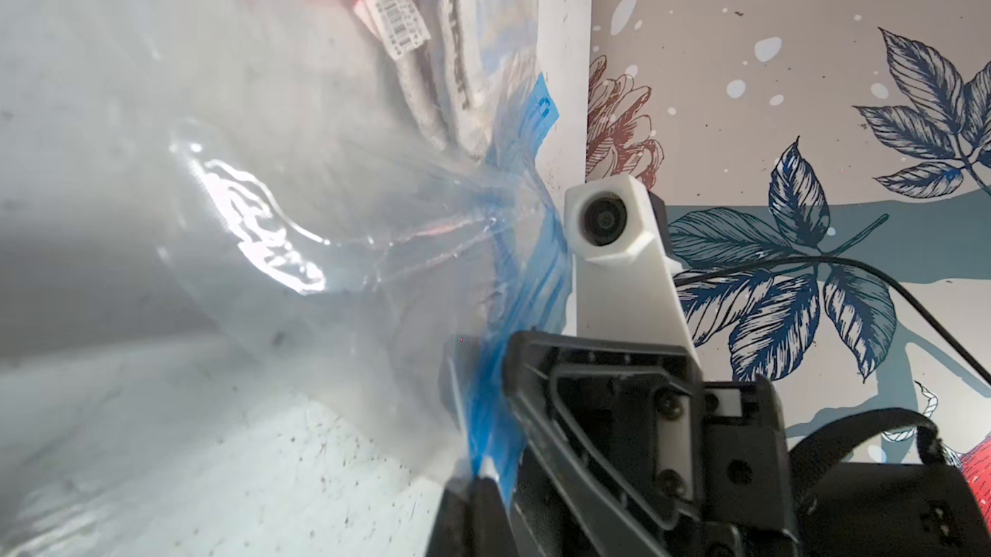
<question>If the gripper were moved 5 centimetres forward, would its fingertips pass beyond the red-and-white tag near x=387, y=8? Return JSON.</question>
<answer>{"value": false}</answer>
<question>Lateral avoidance of the red-and-white tag: which direction should the gripper move? Return JSON.</question>
<answer>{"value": "right"}</answer>
